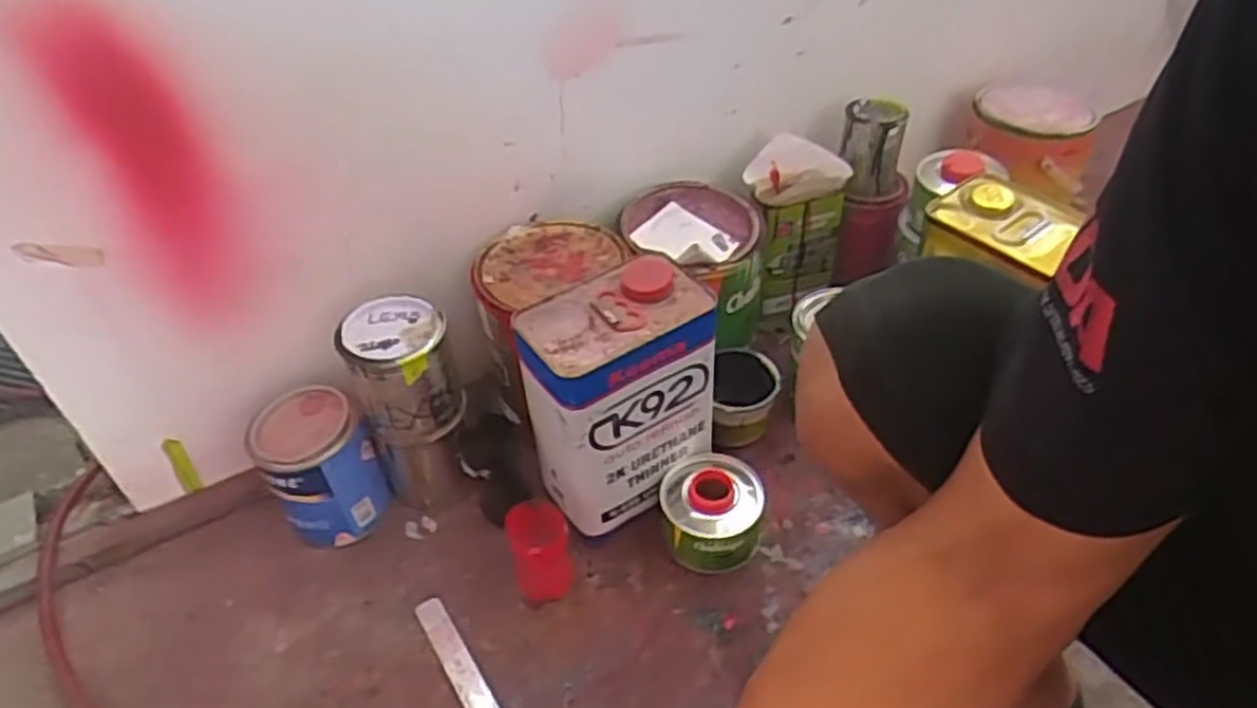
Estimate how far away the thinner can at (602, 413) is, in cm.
80.7
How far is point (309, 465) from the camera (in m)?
0.814
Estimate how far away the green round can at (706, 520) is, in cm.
83.3
